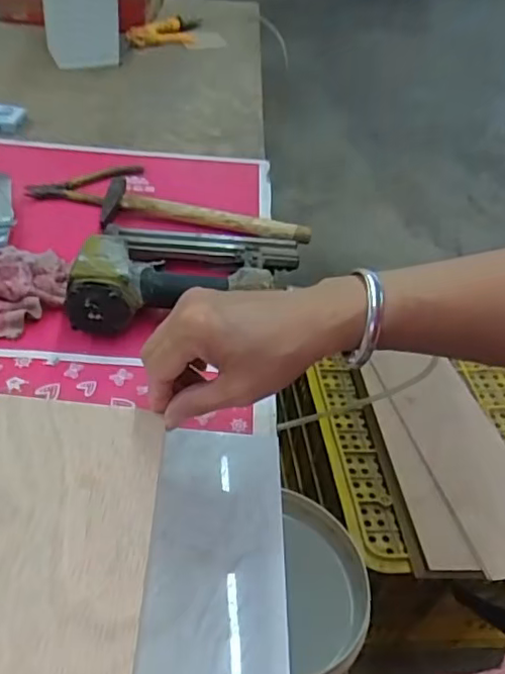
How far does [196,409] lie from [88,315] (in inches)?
8.07

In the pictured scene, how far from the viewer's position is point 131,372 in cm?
54.7

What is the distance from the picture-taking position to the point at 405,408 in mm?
988

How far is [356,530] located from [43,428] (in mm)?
638

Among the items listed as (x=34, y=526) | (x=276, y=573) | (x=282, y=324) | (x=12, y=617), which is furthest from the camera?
(x=276, y=573)

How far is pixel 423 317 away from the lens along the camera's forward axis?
0.382 metres

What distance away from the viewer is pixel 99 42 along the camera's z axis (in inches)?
41.88

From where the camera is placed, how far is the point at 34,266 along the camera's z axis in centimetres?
60.1

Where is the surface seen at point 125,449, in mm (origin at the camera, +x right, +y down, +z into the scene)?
(-81, 72, 377)

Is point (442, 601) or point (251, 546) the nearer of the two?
point (251, 546)

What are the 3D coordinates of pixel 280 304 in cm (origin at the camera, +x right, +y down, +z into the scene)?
(1.6, -1.9, 38.2)

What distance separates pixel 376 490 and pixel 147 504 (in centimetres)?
66.3

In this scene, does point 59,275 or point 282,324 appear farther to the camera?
point 59,275

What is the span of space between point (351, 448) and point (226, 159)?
493 mm

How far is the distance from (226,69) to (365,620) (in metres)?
0.946

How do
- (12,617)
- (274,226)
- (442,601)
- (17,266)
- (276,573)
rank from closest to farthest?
(12,617) < (276,573) < (17,266) < (274,226) < (442,601)

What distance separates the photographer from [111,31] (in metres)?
1.064

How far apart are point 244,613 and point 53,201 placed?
558 millimetres

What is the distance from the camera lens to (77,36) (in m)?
1.038

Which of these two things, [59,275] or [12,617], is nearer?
[12,617]

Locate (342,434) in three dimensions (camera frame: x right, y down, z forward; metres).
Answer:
(0.149, 0.164, 1.031)

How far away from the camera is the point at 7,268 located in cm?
59.3

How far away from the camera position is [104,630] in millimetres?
294
